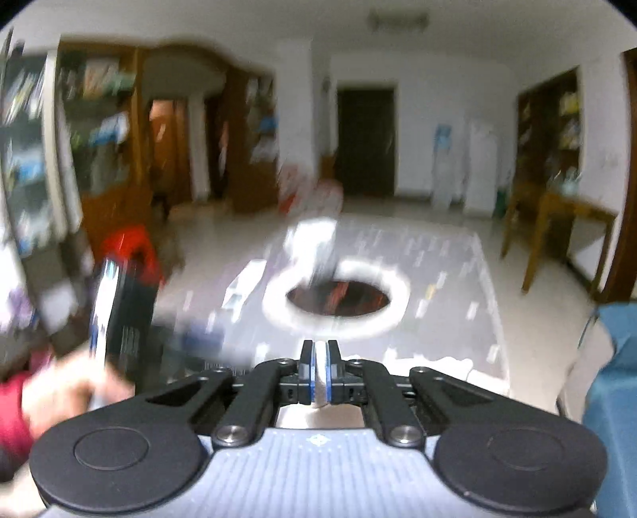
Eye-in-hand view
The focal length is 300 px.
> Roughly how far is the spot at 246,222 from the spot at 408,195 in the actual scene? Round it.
104 inches
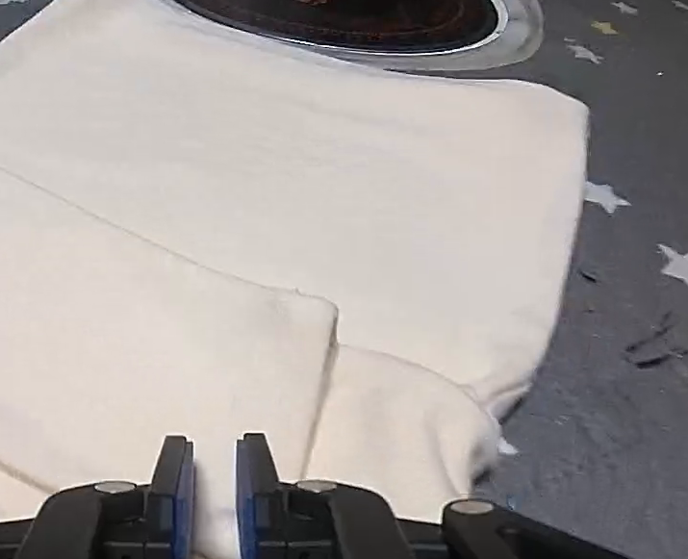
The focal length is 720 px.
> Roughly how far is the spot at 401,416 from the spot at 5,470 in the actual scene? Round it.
4 inches
